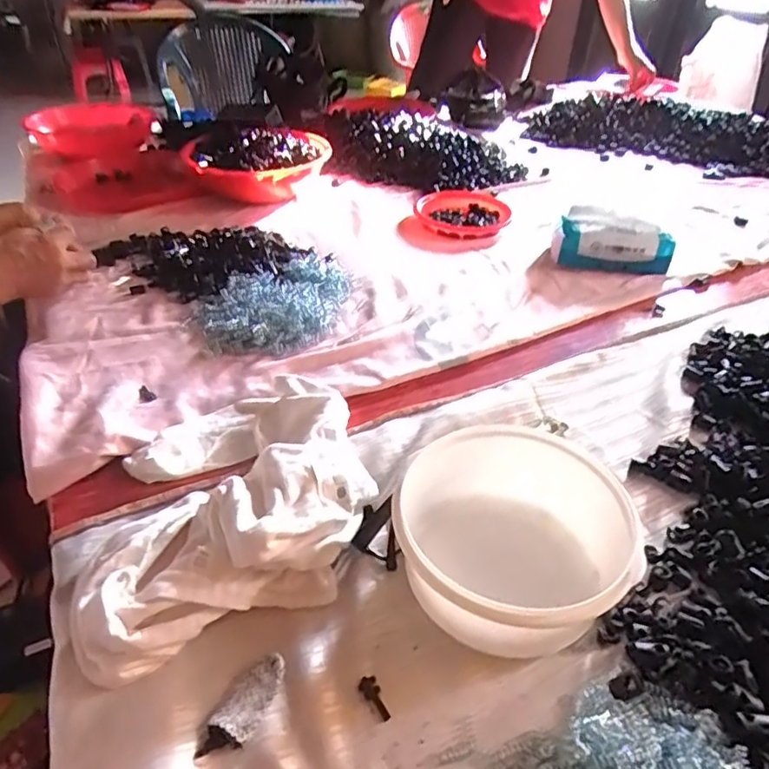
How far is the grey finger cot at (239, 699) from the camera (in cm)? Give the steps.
Opposite edges: (275, 653), (204, 756)
Actual size ≈ 7.8 cm
Apparent size = √((275 − 204)² + (756 − 653)²) = 125 px
Focal length ≈ 570 px
Depth = focal length × actual size ÷ apparent size = 570 × 7.8 ÷ 125 = 35.6 cm
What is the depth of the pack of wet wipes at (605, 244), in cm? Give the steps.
Opposite edges: (553, 234), (674, 249)
Actual size ≈ 17.6 cm
Apparent size = √((674 − 553)² + (249 − 234)²) = 122 px
Depth = focal length × actual size ÷ apparent size = 570 × 17.6 ÷ 122 = 82.2 cm
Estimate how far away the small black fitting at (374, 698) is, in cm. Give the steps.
Opposite edges: (363, 676), (385, 722)
Actual size ≈ 3.2 cm
Apparent size = √((385 − 363)² + (722 − 676)²) = 51 px
Depth = focal length × actual size ÷ apparent size = 570 × 3.2 ÷ 51 = 35.8 cm
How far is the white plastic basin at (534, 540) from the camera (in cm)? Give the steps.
Opposite edges: (396, 537), (645, 537)
Actual size ≈ 17.9 cm
Apparent size = 645 − 396 = 249 px
Depth = focal length × actual size ÷ apparent size = 570 × 17.9 ÷ 249 = 41.0 cm
